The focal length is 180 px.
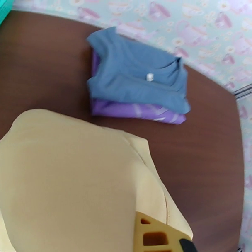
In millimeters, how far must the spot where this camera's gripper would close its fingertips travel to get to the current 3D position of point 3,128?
266

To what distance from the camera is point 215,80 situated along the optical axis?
0.629m

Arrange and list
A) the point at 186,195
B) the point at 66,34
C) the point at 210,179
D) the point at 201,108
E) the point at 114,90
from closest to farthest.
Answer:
the point at 114,90
the point at 66,34
the point at 186,195
the point at 210,179
the point at 201,108

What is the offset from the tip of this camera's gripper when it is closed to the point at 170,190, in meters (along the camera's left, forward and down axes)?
(-0.094, 0.275, 0.094)

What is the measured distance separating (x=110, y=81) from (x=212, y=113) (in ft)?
1.252

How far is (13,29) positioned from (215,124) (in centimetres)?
63.2

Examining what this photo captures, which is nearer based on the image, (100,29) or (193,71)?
(100,29)

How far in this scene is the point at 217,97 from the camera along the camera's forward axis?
0.562 metres

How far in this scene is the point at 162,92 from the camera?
35.1cm

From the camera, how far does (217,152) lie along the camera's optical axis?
1.577ft

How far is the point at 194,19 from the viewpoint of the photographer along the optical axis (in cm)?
37.5

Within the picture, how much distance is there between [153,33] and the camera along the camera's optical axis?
44.5 centimetres

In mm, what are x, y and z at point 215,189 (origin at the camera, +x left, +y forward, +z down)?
(-268, 442, 187)

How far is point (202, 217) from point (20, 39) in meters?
0.627

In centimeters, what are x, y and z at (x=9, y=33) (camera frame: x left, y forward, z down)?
(26.1, 27.3, -20.8)

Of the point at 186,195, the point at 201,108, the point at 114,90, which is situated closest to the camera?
the point at 114,90

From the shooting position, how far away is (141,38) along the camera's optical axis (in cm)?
46.3

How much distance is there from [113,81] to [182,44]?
0.320m

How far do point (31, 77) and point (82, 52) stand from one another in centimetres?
12.5

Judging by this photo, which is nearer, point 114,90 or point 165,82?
point 114,90

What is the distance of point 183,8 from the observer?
345 millimetres

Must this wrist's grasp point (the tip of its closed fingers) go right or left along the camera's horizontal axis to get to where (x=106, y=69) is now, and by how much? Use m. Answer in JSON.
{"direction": "left", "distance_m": 0.040}

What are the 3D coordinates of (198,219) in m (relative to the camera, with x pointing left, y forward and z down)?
(-0.193, 0.384, 0.247)

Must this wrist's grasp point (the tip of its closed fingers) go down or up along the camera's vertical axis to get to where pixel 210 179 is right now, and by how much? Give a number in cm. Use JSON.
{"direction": "down", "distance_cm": 10.1}

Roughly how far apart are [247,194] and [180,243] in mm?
731

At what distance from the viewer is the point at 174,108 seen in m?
0.368

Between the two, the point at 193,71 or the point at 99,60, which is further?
the point at 193,71
